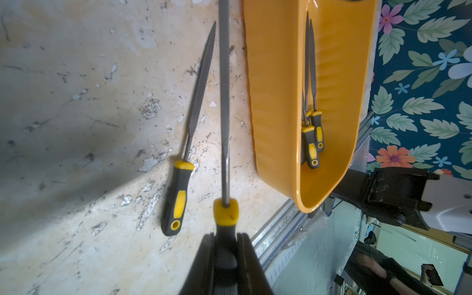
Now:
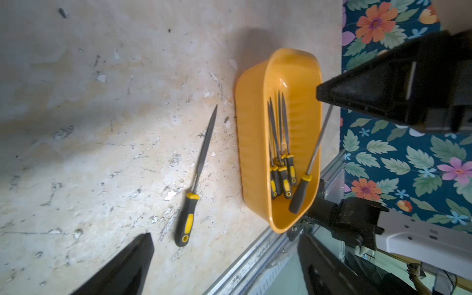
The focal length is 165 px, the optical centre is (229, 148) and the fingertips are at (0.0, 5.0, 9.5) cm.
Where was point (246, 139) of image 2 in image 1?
[262, 79]
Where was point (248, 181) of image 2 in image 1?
[264, 144]
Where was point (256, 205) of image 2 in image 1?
[276, 176]
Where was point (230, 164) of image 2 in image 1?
[237, 121]
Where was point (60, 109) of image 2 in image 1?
out of view
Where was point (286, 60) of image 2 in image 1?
out of view
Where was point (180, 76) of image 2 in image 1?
out of view
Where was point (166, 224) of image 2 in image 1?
[147, 206]
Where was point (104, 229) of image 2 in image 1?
[33, 217]
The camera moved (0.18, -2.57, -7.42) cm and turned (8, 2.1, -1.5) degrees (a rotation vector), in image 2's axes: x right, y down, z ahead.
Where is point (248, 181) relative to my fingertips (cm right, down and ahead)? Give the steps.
Same point in image 1: (264, 144)
Lens distortion: small, but non-square pixels can throw off triangulation
Depth ≈ 25.4 cm
Right of the camera ≈ 2.9 cm
Down from the camera ≈ 4.8 cm
From the fingertips = (right, down, depth) − fingertips = (2.9, 4.8, 25.4) − (0.0, 5.0, 9.5) = (2.9, -0.2, 15.9) cm
Between the fingers? no
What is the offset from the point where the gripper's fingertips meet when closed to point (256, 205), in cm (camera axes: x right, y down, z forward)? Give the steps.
Same point in image 1: (276, 176)
Lens distortion: small
With the camera's turn undone = (276, 176) rotated by (-8, -2.1, 1.5) degrees = (270, 201)
Disparity in x = 270 − 256 = 14 px
Pixels from centre = 270 − 229 = 41 px
Depth = (focal length × move right − pixels from centre × move ahead) / disparity = (165 × 0.18 − 41 × (-7.42)) / 14 = (29.7 − (-304.22)) / 14 = 333.92 / 14 = 23.9 cm
Right of the camera ≈ 4.0 cm
Down from the camera ≈ 7.8 cm
From the fingertips = (right, down, depth) − fingertips = (4.0, 7.8, 23.9) − (0.0, 5.0, 9.5) = (4.0, 2.8, 14.4) cm
Between the fingers? no
